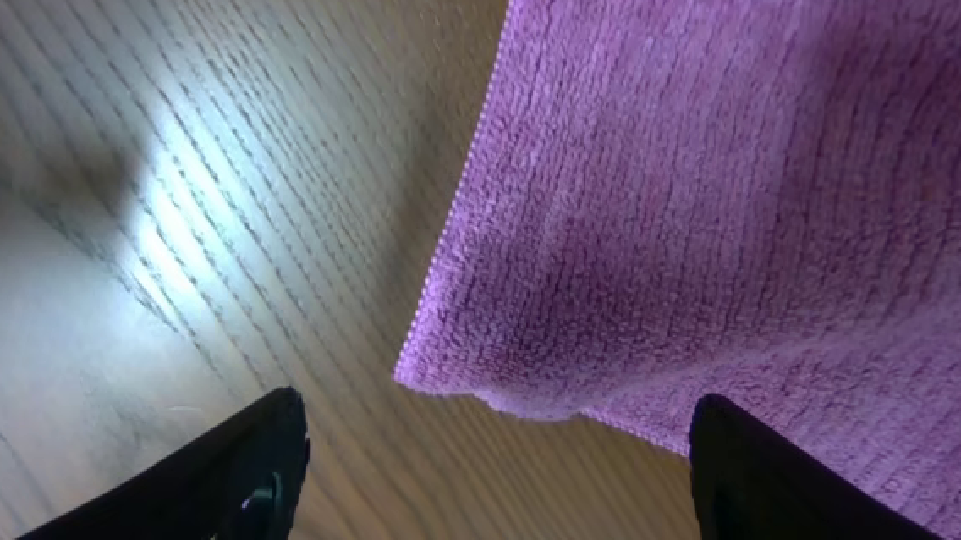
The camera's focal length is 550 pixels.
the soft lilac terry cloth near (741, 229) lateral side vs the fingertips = right
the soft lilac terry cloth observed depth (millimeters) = 159
